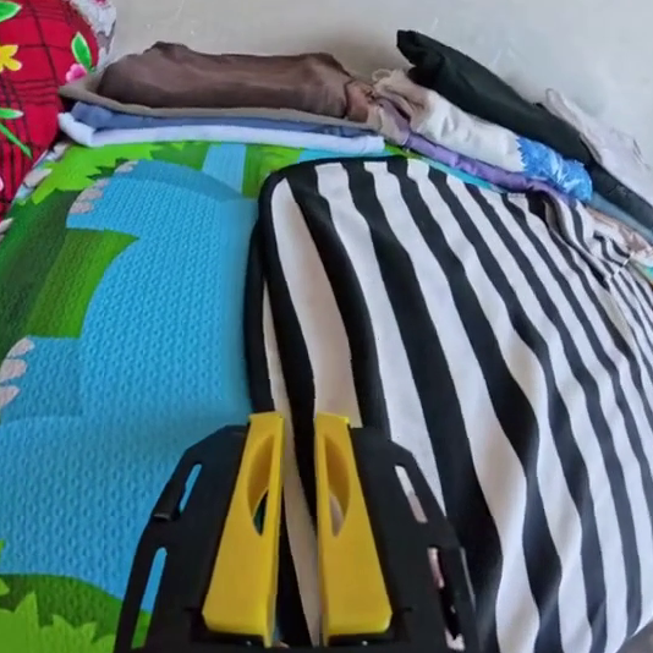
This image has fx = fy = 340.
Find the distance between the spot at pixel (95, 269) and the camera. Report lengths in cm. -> Close to 28.0cm.
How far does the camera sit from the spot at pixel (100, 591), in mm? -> 138mm, roughly.
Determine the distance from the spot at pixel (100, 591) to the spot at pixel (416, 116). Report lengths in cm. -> Somewhere around 77.5cm.
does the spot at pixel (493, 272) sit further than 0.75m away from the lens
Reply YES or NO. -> NO.
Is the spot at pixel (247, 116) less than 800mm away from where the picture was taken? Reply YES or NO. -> YES.
